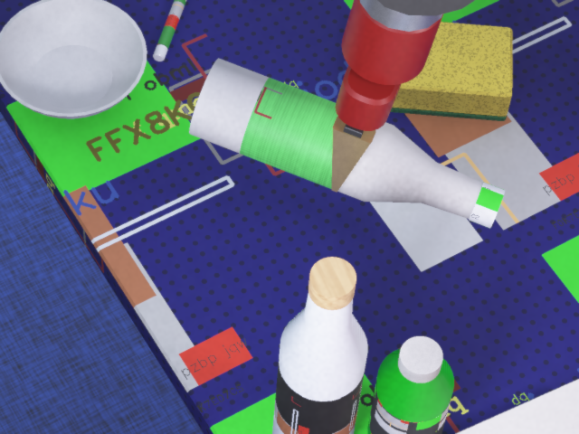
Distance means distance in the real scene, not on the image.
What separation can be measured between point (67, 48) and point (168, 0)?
0.101 m

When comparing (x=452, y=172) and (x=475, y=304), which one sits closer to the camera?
(x=452, y=172)

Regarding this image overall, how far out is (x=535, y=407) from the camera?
1.349 meters

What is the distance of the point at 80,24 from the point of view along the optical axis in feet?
5.097

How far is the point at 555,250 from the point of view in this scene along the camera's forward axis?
1473 mm

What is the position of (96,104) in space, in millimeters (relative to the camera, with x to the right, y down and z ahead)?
(-159, -93, 1521)

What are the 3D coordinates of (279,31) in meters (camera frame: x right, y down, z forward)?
(-0.009, -0.159, 1.578)

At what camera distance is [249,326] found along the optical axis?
4.666 feet

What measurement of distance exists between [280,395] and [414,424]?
9.8 cm

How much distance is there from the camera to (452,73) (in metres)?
1.516

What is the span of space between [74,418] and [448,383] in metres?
1.026

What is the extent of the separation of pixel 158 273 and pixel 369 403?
0.196 metres

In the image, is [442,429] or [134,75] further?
[134,75]

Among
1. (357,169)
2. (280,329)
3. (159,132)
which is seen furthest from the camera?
(159,132)

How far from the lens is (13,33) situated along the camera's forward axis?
1530 millimetres

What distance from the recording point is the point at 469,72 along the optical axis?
4.979ft

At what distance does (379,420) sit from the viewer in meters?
1.330

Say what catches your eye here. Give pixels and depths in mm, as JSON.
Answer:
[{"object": "sponge", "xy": [462, 75], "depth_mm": 1516}, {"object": "bowl", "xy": [71, 57], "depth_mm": 1548}]
